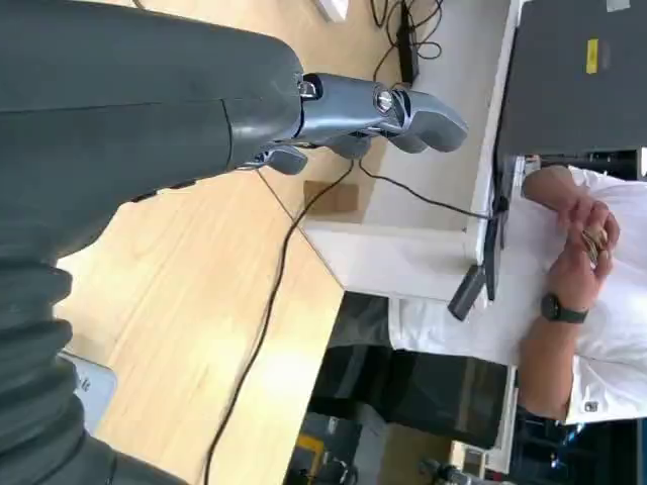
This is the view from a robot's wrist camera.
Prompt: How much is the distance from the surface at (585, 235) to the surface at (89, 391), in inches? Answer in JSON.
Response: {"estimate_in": 30.7}

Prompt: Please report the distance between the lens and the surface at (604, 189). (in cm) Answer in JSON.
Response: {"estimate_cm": 89.6}

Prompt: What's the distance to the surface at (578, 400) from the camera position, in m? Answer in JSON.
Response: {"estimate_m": 0.785}

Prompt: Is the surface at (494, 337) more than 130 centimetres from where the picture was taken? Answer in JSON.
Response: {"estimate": false}

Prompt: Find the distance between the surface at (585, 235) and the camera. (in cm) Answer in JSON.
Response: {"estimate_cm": 75.6}

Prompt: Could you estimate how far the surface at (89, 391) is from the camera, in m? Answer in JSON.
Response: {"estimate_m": 0.335}

